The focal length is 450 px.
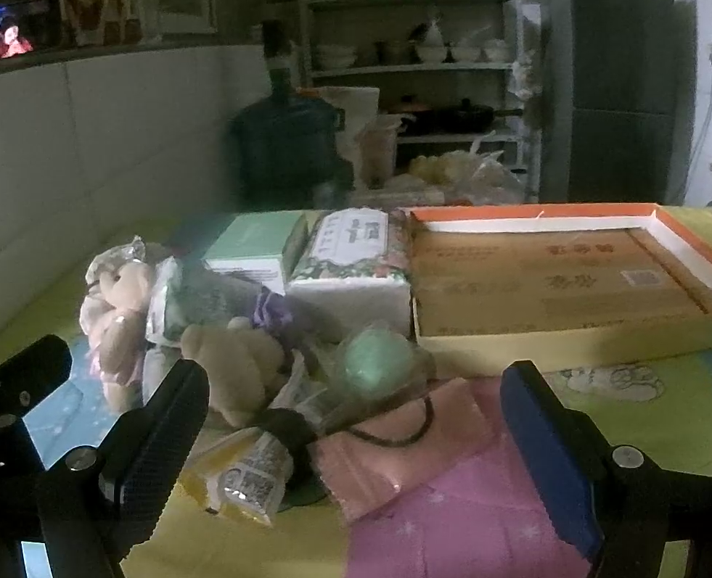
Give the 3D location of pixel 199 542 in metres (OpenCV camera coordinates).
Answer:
(-0.078, 0.130, 0.190)

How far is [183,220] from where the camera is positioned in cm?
59.8

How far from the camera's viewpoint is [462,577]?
0.549 feet

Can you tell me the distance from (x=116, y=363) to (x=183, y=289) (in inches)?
2.61

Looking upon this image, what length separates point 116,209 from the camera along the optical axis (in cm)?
60.2

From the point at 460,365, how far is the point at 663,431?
0.140 m

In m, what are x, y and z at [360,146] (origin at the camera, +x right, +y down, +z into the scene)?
(0.015, -0.482, 1.469)

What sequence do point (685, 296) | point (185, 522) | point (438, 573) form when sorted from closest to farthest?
point (438, 573), point (185, 522), point (685, 296)

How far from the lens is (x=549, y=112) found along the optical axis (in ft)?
6.416

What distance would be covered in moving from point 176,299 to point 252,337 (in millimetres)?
54

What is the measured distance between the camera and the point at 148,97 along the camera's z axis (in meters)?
0.668

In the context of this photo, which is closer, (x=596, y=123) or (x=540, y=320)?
(x=540, y=320)

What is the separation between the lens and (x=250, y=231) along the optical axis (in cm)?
35.8

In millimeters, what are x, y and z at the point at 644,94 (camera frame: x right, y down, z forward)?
(1339, -861, 1607)

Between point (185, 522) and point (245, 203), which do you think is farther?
point (245, 203)

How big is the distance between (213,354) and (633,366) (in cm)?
27.3

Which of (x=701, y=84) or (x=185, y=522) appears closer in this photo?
(x=185, y=522)

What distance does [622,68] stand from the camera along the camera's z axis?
5.098 feet

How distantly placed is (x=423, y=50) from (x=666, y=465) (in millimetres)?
2014

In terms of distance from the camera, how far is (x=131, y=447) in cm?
7.8

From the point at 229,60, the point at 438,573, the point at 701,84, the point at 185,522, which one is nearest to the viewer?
the point at 438,573

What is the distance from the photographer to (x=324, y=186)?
111.1cm

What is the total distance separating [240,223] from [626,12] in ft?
6.516
